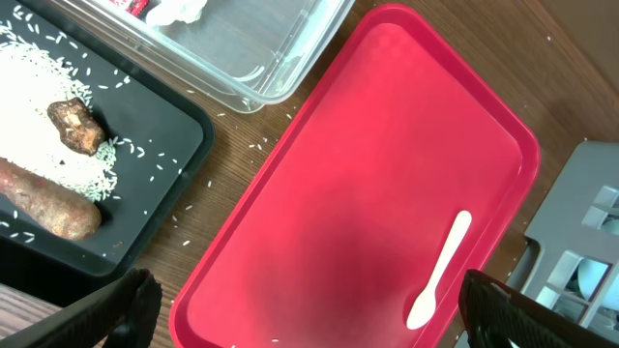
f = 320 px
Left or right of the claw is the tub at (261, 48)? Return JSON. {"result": "left"}
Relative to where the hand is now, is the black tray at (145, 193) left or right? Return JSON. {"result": "left"}
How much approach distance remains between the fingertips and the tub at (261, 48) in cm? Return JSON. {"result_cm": 24.5}
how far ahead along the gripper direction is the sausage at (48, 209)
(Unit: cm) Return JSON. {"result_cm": 12.6}
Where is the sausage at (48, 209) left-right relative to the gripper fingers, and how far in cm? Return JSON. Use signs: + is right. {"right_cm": -19.5}
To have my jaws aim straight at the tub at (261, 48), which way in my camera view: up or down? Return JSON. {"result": "up"}
